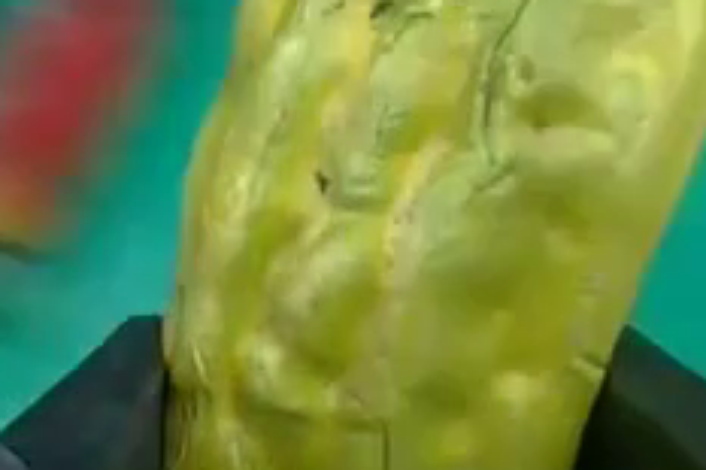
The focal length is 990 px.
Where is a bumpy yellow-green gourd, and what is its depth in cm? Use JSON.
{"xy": [449, 137], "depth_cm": 8.2}
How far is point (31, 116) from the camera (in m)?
0.354
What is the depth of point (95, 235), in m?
0.361
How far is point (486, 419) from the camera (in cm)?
8.3
